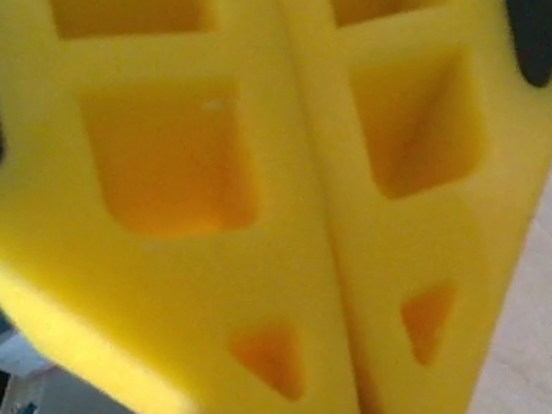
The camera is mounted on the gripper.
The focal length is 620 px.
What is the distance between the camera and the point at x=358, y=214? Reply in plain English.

The depth is 4.6 cm.

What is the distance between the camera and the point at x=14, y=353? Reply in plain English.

The depth is 82.4 cm.

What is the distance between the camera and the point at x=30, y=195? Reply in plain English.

The depth is 4.0 cm.

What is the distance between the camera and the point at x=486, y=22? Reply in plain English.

The depth is 5.1 cm.

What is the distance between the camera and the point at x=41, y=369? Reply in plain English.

The depth is 85.3 cm.

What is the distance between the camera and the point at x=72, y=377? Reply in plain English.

The depth is 79.0 cm.

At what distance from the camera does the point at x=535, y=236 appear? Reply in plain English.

I'd estimate 39.8 cm.

